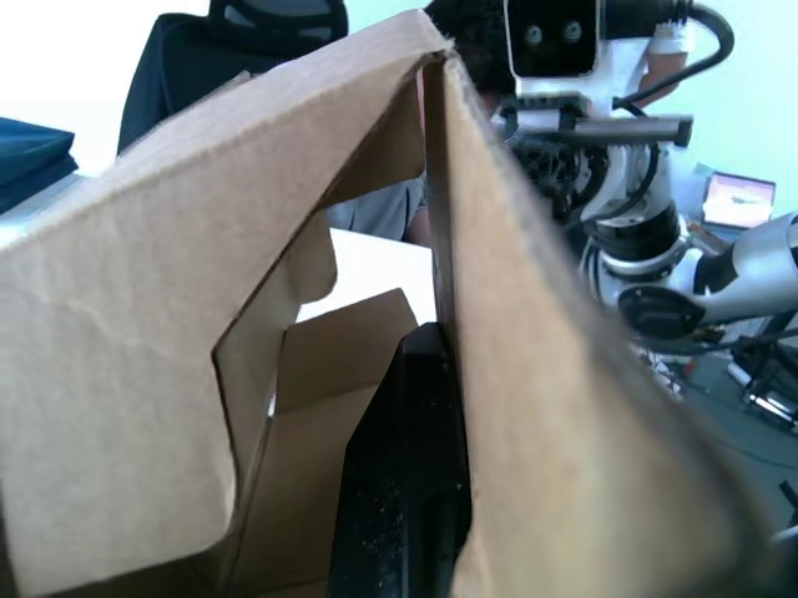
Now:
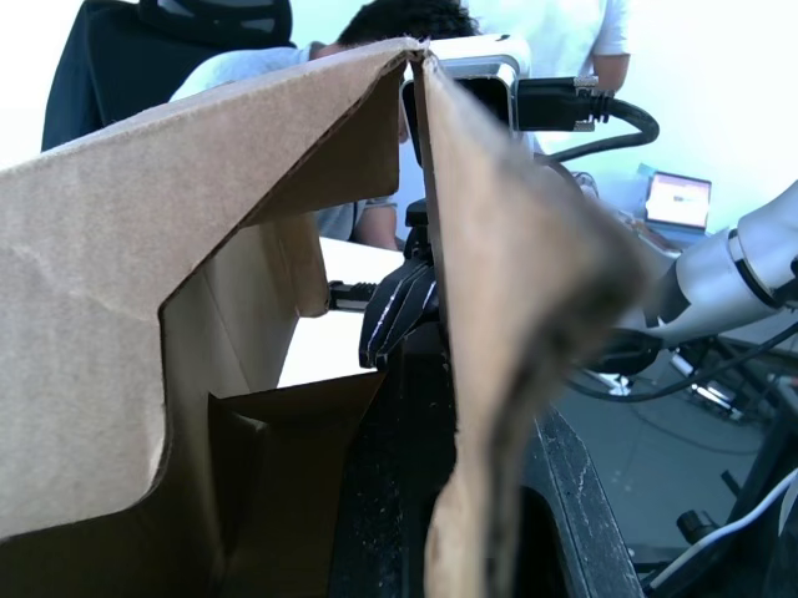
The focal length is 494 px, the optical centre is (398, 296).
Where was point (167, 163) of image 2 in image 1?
moved
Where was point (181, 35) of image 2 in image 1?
[244, 44]
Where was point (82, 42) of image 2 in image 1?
[156, 54]
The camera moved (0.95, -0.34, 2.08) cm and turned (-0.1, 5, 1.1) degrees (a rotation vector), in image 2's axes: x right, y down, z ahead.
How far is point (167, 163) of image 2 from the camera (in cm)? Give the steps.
In image 1: it moved, so can't triangulate
Estimated depth ≈ 5.3 cm
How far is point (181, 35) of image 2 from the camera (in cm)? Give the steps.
In image 1: (244, 44)
Lens distortion: small
Corrected for the turn = (244, 44) rotated by (0.1, -5, -1.1) degrees = (190, 38)
Parallax in x = 190 − 181 = 9 px, too small to triangulate
Estimated depth ≈ 87.4 cm
